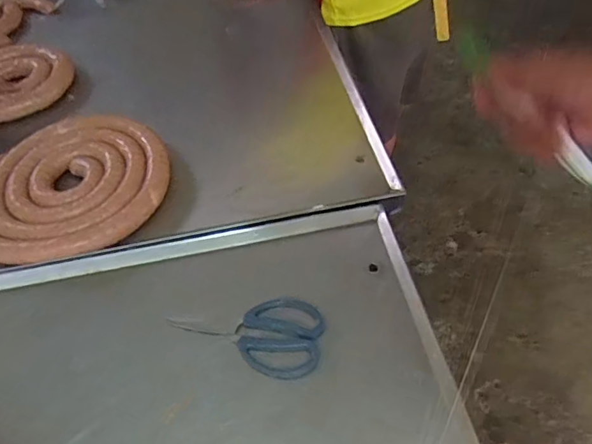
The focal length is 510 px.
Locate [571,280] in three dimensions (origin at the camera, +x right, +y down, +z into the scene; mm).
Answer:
(860, 182, 1571)

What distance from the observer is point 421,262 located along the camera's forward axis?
1.649m

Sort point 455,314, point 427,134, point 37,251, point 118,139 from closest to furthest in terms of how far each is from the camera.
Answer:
1. point 37,251
2. point 118,139
3. point 455,314
4. point 427,134

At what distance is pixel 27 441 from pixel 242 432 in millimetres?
228

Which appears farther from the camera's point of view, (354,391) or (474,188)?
(474,188)

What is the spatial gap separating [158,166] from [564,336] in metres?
1.283

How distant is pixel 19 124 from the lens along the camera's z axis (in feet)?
2.913

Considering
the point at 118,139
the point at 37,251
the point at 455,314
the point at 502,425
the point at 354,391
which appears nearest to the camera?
the point at 354,391

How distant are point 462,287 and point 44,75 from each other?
50.02 inches

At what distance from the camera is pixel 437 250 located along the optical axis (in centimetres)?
167.1

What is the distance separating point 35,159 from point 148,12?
0.608m

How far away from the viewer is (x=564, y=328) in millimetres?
1478

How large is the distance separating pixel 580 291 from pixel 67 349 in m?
1.486

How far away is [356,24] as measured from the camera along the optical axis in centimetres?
106.3

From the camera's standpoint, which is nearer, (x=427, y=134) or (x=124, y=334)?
(x=124, y=334)

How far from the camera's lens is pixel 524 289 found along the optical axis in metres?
1.558

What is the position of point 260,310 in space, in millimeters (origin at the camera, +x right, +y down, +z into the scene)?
(-44, 110, 628)

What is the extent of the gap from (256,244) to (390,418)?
0.277m

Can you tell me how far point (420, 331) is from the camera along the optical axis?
60.5 centimetres

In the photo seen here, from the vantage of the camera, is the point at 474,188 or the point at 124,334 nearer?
the point at 124,334

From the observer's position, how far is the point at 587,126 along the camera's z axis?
41.2 cm

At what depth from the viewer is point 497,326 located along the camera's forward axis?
1.462 meters

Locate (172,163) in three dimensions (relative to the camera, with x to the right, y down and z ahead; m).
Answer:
(-0.189, -0.090, 0.778)
